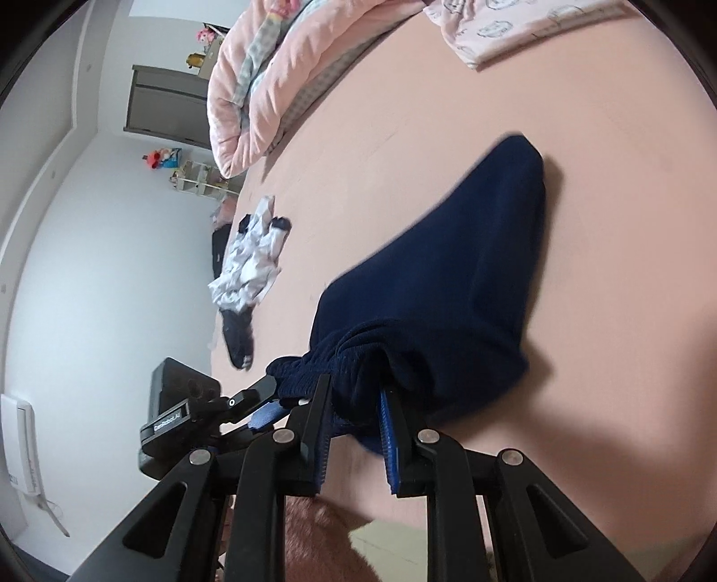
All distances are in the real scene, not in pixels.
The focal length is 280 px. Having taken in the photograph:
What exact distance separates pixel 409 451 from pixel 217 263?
2.46 meters

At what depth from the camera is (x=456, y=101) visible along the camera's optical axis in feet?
0.67

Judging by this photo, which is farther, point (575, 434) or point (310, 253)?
point (310, 253)

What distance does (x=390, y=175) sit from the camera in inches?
10.67

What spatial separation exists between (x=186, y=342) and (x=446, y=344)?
2349mm

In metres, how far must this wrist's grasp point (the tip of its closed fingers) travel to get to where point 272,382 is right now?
0.08

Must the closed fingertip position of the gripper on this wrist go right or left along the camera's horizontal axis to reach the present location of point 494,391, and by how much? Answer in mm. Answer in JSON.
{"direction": "right", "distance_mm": 69}

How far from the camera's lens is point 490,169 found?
0.14 meters

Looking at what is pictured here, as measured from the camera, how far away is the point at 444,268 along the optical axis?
0.550ft

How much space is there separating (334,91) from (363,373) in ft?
2.24

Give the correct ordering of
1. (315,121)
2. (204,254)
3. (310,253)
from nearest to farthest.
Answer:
(310,253) < (315,121) < (204,254)

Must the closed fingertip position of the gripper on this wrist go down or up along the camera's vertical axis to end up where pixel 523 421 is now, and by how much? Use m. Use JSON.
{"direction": "down", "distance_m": 0.026}

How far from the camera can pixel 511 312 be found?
0.440 ft

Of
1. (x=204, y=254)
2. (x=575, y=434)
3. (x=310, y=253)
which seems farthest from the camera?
(x=204, y=254)

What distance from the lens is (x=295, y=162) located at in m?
0.58

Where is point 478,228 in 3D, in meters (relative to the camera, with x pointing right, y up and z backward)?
(0.071, 0.049, -0.152)

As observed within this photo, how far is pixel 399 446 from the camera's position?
0.240 ft

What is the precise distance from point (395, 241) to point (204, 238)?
255.7 cm

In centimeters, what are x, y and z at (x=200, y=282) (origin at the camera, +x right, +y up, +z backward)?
(-140.4, 23.5, -213.4)

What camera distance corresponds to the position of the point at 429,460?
6.9 cm

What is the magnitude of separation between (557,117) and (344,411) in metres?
0.23

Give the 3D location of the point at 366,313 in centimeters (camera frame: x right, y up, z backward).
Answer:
(0.5, -0.3, -23.2)

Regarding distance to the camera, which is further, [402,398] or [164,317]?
[164,317]

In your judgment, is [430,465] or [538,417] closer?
[430,465]

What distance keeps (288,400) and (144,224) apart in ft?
8.72

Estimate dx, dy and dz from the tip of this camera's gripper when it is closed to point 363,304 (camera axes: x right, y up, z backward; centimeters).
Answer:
(0.1, 4.0, -10.8)

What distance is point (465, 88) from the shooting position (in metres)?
0.20
